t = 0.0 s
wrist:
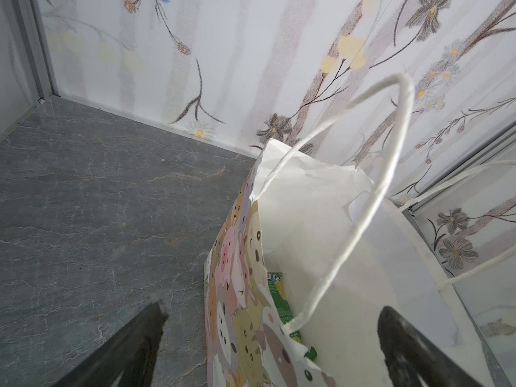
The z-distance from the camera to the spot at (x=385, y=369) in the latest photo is 20 centimetres.
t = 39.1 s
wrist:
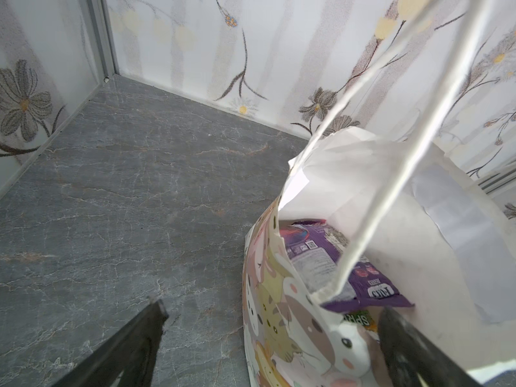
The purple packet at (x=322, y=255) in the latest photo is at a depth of 25 centimetres.
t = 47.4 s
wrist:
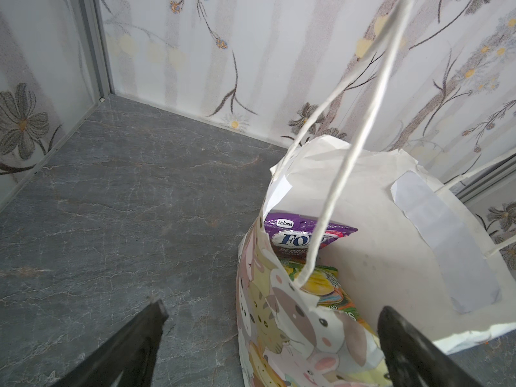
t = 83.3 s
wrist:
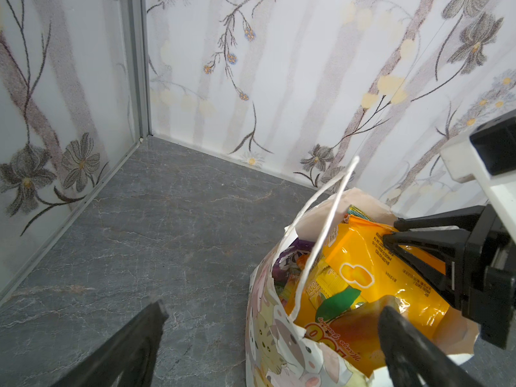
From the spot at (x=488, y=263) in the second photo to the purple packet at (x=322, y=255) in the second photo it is 15 centimetres.
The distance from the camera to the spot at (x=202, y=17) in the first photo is 42 centimetres.
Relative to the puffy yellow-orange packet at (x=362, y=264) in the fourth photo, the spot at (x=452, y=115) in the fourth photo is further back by 30 centimetres.
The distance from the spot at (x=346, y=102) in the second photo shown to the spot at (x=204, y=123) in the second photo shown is 37 centimetres.
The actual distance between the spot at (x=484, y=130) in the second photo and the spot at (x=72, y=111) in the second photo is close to 104 centimetres.
